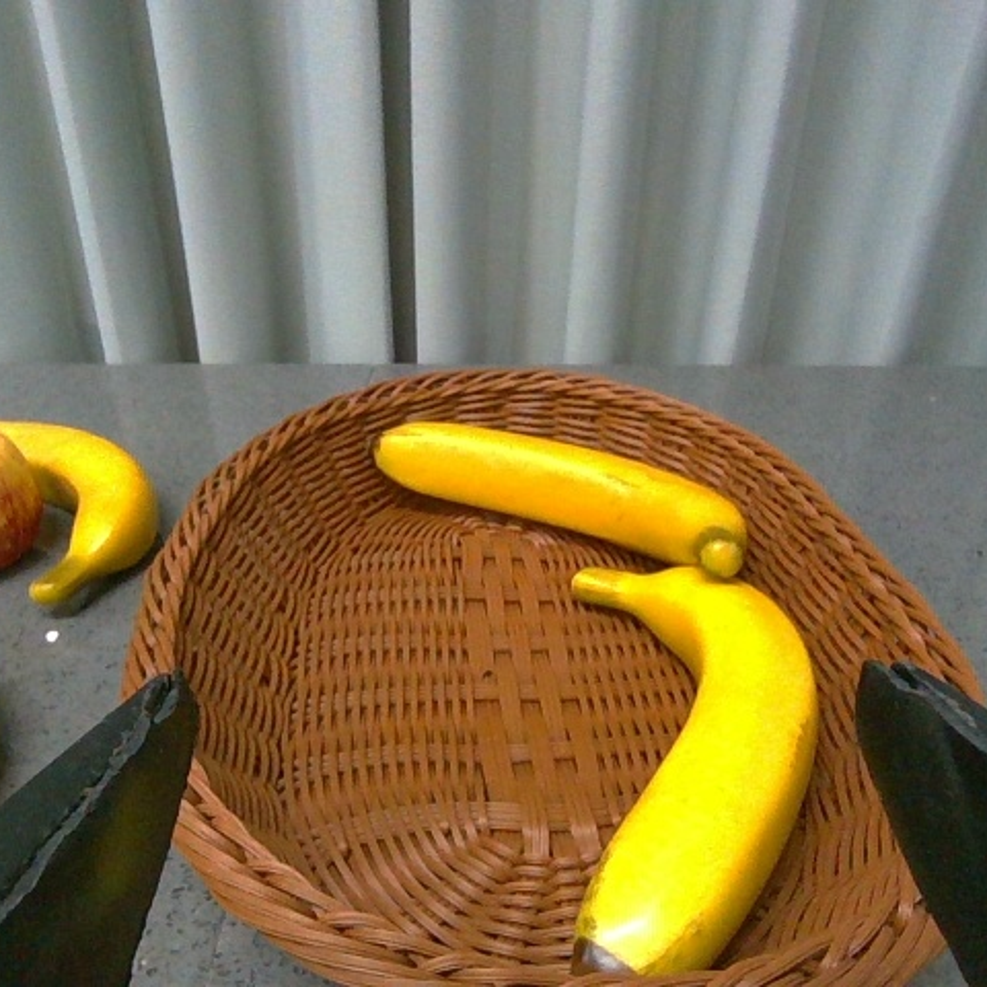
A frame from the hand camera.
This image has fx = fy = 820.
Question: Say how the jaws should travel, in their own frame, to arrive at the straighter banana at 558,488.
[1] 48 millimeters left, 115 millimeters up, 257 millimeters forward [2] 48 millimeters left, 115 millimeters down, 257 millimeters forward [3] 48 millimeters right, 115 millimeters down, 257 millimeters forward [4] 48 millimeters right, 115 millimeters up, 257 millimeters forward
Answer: 3

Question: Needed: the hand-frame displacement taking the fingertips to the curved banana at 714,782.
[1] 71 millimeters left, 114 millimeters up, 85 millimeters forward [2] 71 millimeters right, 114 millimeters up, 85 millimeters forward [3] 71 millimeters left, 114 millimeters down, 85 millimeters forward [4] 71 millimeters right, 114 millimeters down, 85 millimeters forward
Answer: 4

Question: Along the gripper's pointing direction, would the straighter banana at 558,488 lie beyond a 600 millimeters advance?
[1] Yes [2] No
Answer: 2

